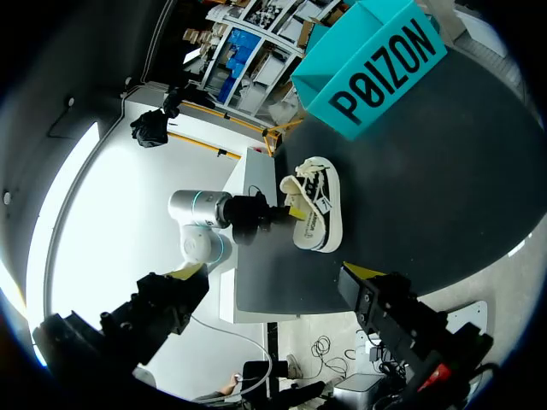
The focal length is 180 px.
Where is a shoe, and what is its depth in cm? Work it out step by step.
Position in the image: (312, 191)
Opposite edges: (293, 206), (340, 203)
Size in the image = sqrt((340 - 293)**2 + (206 - 203)**2) = 47 px
Actual size ~ 10.9 cm
Distance from the camera = focal length * actual size / size in the image = 180 * 10.9 / 47 = 41.7 cm
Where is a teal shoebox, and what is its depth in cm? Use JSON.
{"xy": [338, 93], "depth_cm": 30.2}
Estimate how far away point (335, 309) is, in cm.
32.0
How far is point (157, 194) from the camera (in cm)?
161.1
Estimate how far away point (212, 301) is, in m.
1.46
